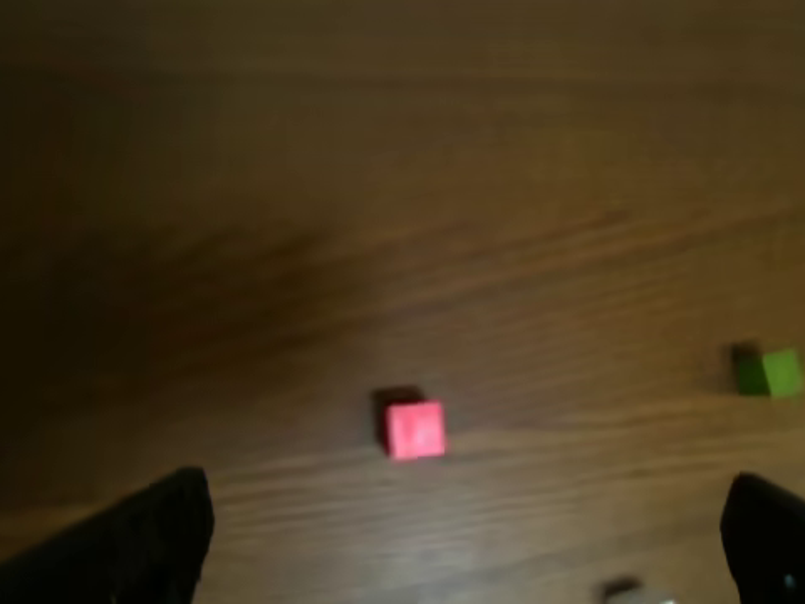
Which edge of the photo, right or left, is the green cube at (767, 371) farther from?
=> left
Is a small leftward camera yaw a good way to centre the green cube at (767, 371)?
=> no
